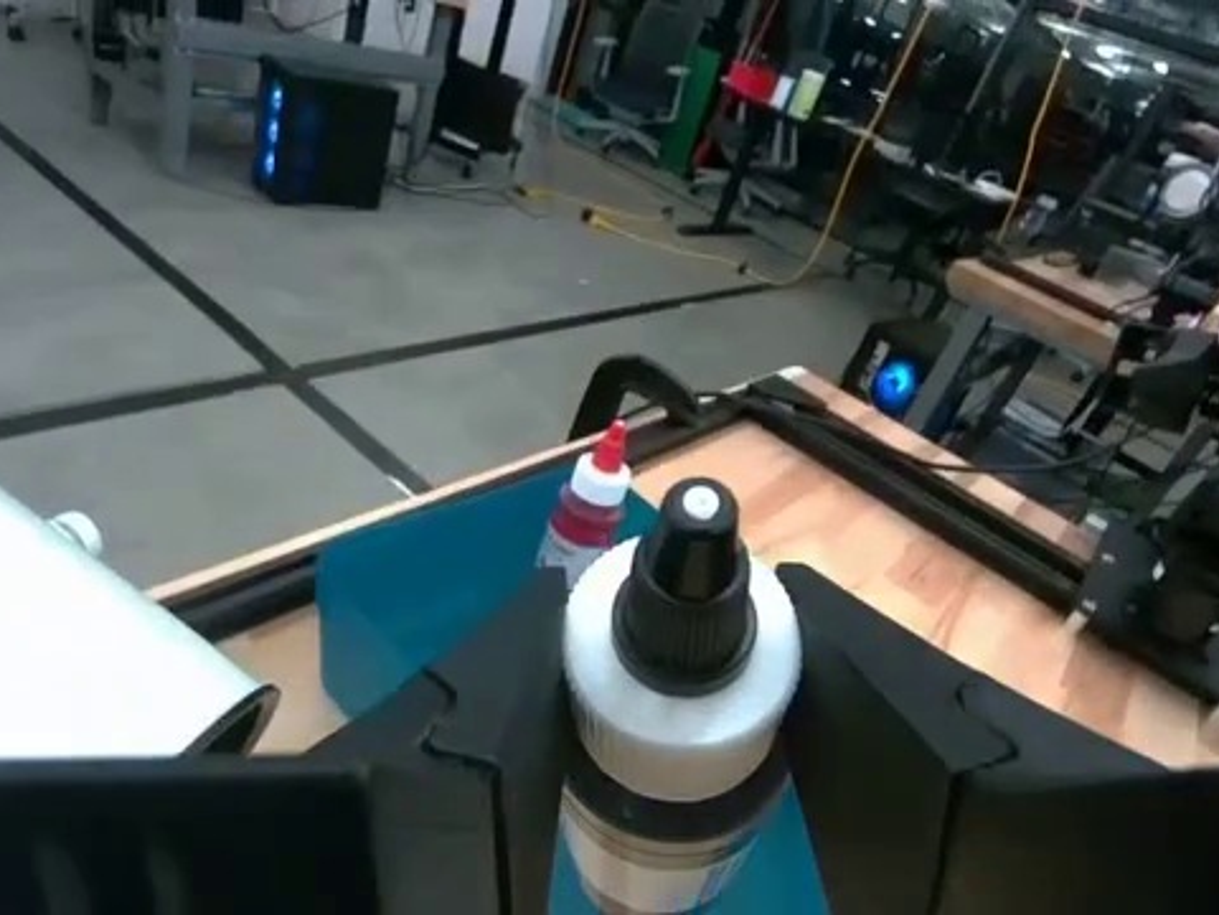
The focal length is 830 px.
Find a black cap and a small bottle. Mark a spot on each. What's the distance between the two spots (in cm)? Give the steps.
Black cap: pixel (681, 621), depth ≈ 8.0 cm
Small bottle: pixel (585, 519), depth ≈ 40.6 cm
Offset across the image ≈ 2.0 cm
Depth offset = 40.6 - 8.0 = 32.6 cm
Total distance = √(offset across the image² + depth offset²) = √(2.0² + 32.6²) = 32.7 cm
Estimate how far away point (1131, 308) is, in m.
1.978
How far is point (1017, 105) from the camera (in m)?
3.755
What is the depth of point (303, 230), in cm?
297.1
